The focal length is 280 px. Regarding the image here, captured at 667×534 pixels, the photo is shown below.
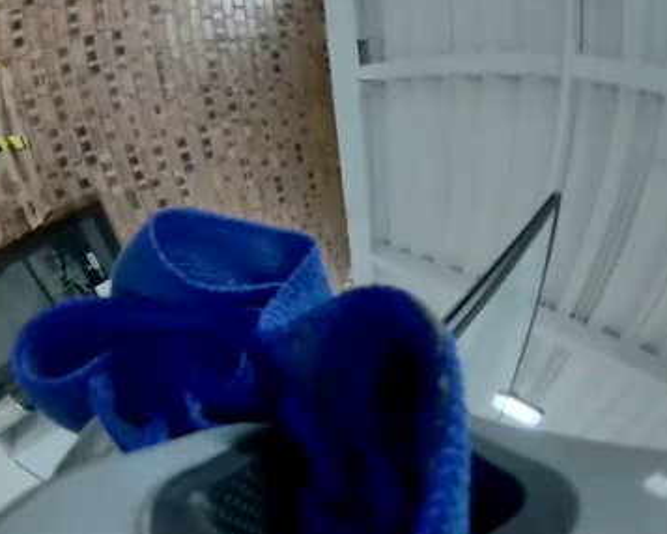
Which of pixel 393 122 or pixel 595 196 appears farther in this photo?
pixel 393 122

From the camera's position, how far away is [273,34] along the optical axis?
1.292m

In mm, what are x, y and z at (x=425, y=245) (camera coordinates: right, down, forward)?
(744, -178, 2228)

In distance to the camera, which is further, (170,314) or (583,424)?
(583,424)

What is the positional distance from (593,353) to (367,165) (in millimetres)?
2155

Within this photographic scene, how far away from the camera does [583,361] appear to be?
1396mm

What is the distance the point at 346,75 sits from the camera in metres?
1.703

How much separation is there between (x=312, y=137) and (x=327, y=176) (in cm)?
29.1

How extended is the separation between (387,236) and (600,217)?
63.90 inches

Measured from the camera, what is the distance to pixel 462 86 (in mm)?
1494

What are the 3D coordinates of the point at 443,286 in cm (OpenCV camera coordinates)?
(87.5, 15.4, 214.6)

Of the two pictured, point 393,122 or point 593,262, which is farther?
point 393,122

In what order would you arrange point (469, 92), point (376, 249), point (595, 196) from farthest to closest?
1. point (376, 249)
2. point (469, 92)
3. point (595, 196)

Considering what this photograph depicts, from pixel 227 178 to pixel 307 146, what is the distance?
0.560 meters

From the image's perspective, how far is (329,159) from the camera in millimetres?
1862

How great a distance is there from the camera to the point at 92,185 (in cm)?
101.4

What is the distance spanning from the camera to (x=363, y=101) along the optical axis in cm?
191.7

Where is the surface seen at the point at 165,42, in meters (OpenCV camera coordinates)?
(-0.767, -1.017, 0.987)

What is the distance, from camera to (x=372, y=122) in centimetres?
206.6

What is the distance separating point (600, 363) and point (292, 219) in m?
2.223

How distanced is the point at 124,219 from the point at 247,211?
0.654 metres

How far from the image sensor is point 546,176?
1.365 metres

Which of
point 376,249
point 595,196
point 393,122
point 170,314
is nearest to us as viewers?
point 170,314
